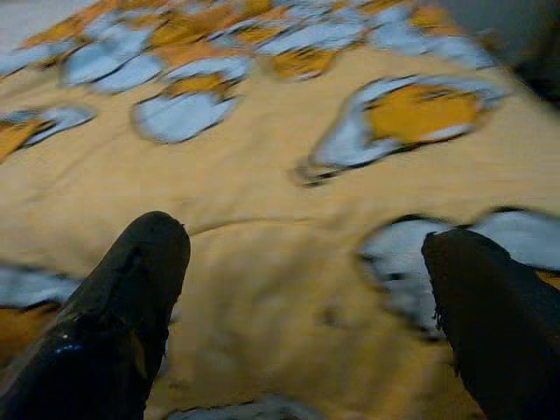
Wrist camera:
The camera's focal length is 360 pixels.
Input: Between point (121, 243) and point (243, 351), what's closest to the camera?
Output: Point (121, 243)
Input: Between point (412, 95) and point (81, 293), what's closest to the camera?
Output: Point (81, 293)
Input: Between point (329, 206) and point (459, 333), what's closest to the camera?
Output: Point (459, 333)
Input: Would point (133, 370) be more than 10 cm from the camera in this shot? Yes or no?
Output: No
